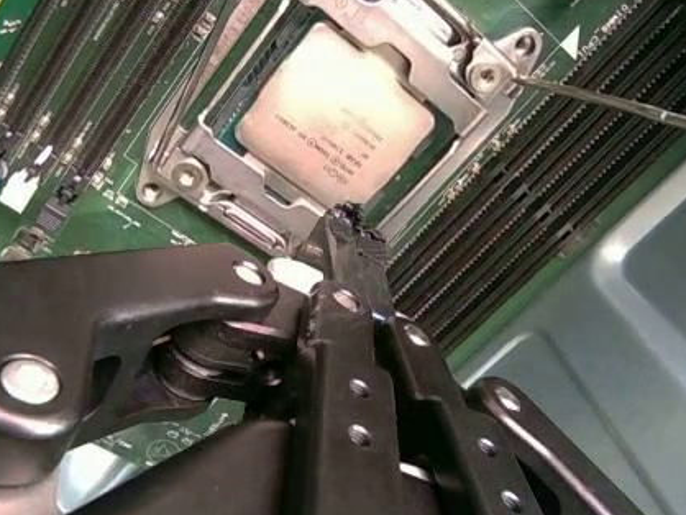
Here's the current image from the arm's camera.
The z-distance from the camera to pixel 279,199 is 18.4 centimeters.
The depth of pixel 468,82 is 17.6 centimeters.
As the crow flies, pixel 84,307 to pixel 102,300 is 0.4 centimeters.
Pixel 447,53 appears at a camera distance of 16.8 centimeters.
